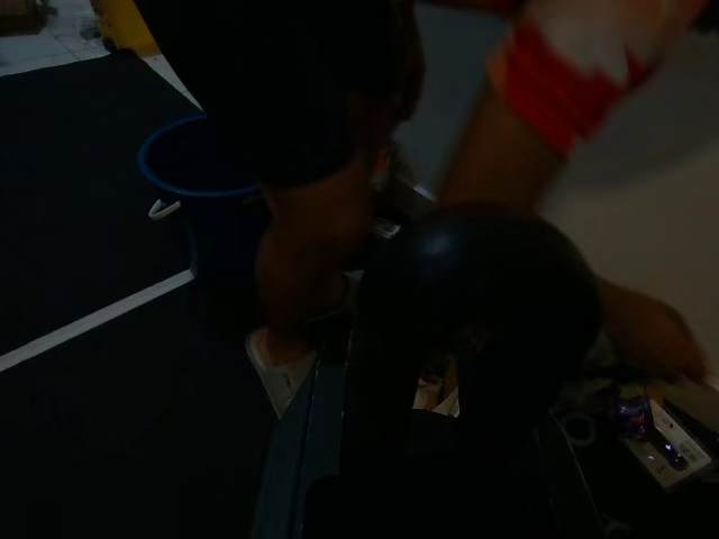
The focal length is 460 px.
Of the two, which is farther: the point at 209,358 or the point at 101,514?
the point at 209,358

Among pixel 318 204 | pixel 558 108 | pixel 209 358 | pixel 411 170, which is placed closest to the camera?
pixel 558 108

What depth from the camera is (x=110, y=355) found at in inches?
31.22

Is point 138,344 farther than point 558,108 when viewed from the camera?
Yes

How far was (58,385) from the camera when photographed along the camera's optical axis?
74.5 cm

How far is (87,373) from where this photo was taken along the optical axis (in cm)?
76.6

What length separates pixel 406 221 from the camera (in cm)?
108.3

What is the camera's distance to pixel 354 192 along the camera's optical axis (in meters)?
0.478

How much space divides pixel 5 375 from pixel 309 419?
90.7 cm

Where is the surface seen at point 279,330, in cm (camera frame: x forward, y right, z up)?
(73.5, -13.1, -10.4)

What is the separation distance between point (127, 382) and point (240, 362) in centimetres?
18.8

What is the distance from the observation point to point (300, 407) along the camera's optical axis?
7.7cm

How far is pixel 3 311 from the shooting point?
833 millimetres

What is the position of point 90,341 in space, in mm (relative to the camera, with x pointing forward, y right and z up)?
(807, -483, -136)

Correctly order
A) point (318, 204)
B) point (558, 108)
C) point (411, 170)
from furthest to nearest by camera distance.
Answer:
point (411, 170)
point (318, 204)
point (558, 108)

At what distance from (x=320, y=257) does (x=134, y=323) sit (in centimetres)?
50.5

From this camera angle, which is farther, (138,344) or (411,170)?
(411,170)

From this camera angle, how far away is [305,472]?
6.8 cm

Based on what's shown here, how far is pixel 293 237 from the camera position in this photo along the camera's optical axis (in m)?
0.506

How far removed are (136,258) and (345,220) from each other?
64.6cm

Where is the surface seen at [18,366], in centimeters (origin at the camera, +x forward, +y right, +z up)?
(76.3, -57.9, -17.1)

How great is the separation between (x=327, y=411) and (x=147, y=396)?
0.775m

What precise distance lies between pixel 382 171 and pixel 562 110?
71.8cm
